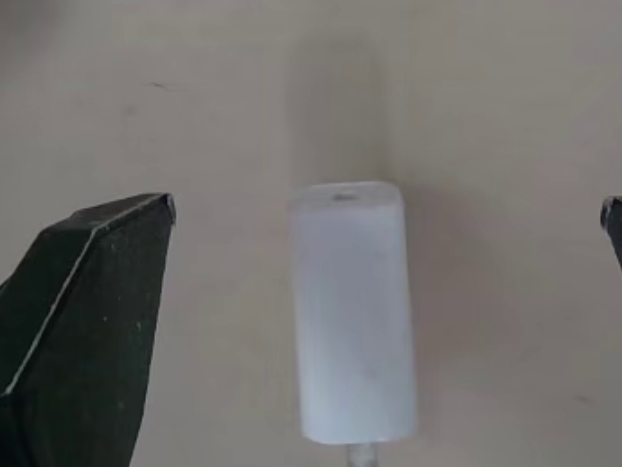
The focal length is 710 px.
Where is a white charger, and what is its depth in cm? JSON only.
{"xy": [355, 334], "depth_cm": 13.5}
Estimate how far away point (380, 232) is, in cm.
13.7
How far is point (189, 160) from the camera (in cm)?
16.2
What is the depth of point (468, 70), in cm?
16.2
